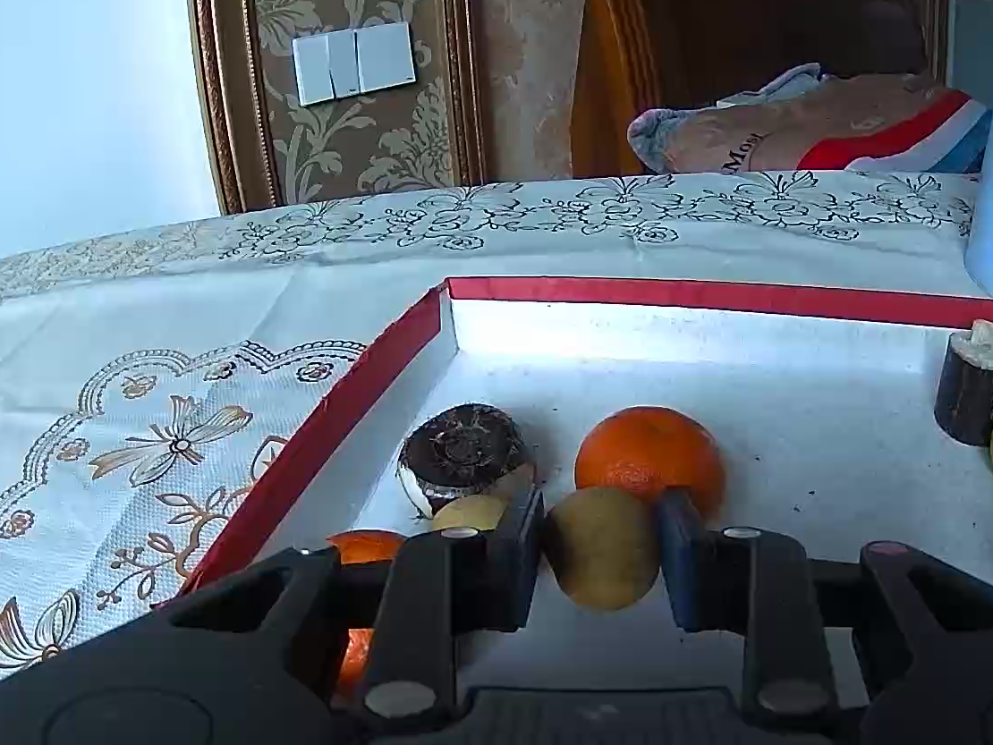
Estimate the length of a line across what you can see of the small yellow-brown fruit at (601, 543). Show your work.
Physical size: about 2.7 cm
Edge pixels: (592, 487), (612, 611)
Size in pixels = sqrt((612 - 592)^2 + (611 - 487)^2) = 126 px
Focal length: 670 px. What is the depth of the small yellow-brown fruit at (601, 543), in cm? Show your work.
Distance from the camera = focal length * physical size / size in pixels = 670 * 2.7 / 126 = 14.4 cm
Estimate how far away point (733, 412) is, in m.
0.245
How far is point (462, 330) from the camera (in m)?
0.285
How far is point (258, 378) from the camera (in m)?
0.282
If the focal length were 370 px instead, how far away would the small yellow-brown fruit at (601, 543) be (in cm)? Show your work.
Distance from the camera = focal length * physical size / size in pixels = 370 * 2.7 / 126 = 7.9 cm
